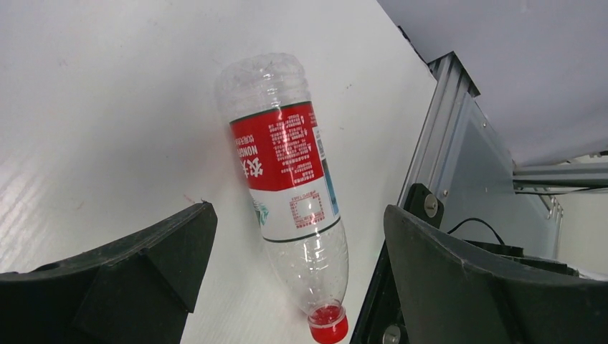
Seen from the camera, pixel 441,142 lies at a depth of 43.3 centimeters.
Seen from the camera, pixel 376,239 lies at a depth of 34.6 centimeters.
Seen from the camera, pixel 288,155 lies at a depth of 20.8 centimeters.
Seen from the camera, pixel 487,155 lies at a depth of 51.8 centimeters.
Seen from the camera, pixel 221,165 lies at a depth of 24.2 centimeters.
Seen from the camera, pixel 337,289 lies at a depth of 24.1 centimeters.
Taking depth into account, pixel 441,142 and pixel 337,289 are 28.5 centimeters apart.
